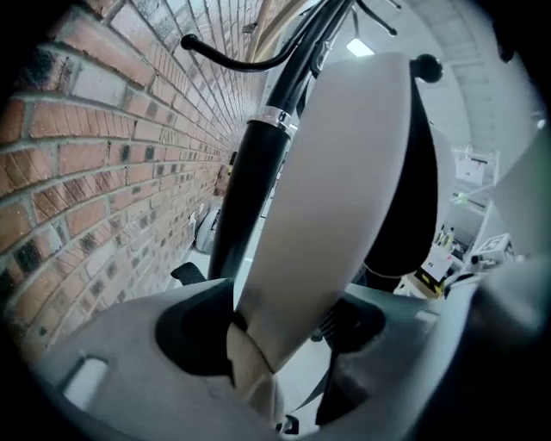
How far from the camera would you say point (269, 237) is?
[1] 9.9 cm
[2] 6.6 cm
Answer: 2
